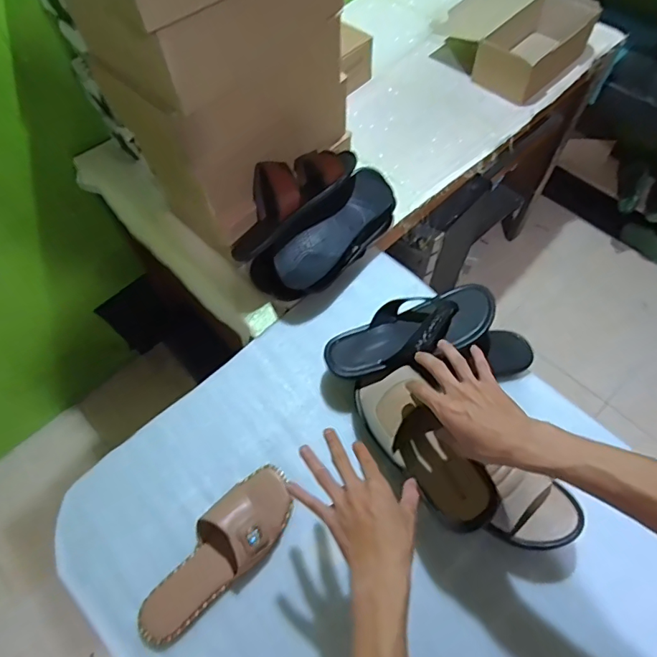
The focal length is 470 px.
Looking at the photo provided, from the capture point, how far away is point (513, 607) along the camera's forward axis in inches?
23.37

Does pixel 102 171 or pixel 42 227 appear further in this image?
pixel 42 227

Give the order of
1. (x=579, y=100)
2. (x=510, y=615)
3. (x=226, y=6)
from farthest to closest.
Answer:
(x=579, y=100)
(x=510, y=615)
(x=226, y=6)

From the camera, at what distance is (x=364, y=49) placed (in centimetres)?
106.9

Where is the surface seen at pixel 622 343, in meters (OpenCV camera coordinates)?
(1.008, 0.050, 1.613)

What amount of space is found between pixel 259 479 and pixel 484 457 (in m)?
0.315

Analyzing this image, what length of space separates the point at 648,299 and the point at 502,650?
4.960 feet

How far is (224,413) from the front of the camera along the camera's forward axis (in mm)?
728

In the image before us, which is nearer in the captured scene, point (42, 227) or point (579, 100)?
point (42, 227)

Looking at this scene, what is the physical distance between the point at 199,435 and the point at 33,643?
1.042 m

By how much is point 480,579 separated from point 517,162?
1.299 metres

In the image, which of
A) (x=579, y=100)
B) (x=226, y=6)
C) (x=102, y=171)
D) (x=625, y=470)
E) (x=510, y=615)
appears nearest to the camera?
(x=625, y=470)

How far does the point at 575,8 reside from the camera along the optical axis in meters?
1.112

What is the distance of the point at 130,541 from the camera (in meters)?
0.636

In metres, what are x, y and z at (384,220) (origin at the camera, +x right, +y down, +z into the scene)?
(0.104, -0.200, 0.871)

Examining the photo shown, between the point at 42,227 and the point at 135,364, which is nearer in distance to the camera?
the point at 42,227

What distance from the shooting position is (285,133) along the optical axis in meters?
0.773

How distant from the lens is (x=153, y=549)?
2.098 ft

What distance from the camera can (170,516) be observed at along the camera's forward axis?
661 millimetres

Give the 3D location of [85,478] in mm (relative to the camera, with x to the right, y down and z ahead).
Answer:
(-346, 214, 670)

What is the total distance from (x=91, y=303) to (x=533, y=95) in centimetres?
127.4

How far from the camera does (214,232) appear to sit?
0.831 meters

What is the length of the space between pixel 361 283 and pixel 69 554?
60.0 cm
